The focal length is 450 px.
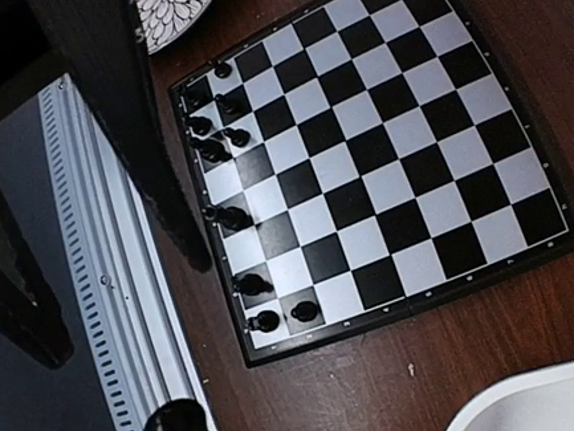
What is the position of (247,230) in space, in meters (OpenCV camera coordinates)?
(-0.033, 0.012, 0.369)

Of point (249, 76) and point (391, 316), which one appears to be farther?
point (249, 76)

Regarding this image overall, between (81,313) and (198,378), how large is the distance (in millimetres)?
166

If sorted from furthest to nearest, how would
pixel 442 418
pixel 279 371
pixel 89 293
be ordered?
pixel 89 293, pixel 279 371, pixel 442 418

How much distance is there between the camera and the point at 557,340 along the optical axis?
0.28 meters

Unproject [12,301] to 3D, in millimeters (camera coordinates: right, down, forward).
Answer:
(-60, 18, 84)

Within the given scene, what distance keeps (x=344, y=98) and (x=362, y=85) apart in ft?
0.06

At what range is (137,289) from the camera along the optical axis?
1.403 feet

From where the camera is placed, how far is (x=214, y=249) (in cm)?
37.9

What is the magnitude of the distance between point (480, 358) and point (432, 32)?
0.25 metres

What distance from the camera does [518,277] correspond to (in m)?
0.29

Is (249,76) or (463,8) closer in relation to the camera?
(463,8)

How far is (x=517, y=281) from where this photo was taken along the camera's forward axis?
0.29m

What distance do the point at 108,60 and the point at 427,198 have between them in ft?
0.90

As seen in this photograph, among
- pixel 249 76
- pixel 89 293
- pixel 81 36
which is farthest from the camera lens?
pixel 89 293

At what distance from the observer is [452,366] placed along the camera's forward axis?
0.30m

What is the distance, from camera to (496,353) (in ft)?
0.96

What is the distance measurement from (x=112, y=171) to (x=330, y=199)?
25.4 cm

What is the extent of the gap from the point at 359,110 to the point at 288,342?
7.45 inches

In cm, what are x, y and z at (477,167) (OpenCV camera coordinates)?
(13.7, -3.5, 30.3)

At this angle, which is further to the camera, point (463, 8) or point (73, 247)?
point (73, 247)

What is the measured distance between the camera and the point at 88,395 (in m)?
0.44

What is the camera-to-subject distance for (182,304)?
0.41 m
